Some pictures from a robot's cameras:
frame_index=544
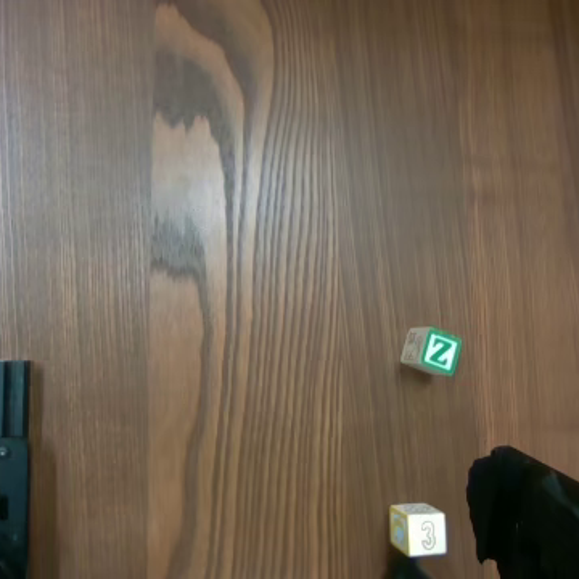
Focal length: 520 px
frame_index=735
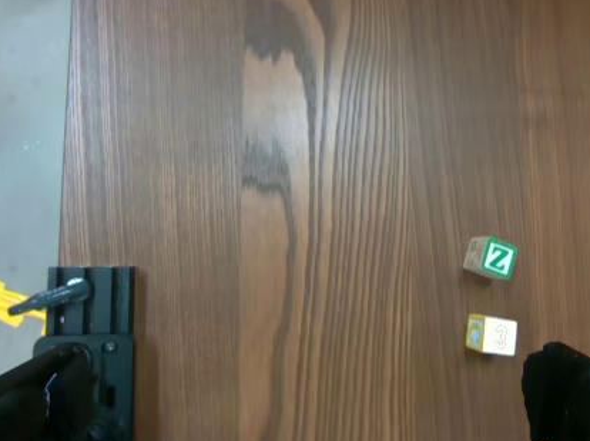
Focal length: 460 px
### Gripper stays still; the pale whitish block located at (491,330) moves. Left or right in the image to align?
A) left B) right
A) left

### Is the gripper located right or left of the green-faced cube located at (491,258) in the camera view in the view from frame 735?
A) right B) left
B) left

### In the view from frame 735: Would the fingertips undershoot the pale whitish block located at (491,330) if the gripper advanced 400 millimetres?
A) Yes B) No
B) No

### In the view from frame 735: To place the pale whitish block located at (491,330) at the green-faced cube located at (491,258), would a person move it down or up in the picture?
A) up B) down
A) up

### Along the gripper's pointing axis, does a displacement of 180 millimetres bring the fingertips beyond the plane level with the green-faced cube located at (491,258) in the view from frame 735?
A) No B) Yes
A) No

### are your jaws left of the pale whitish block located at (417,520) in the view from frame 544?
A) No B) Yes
B) Yes

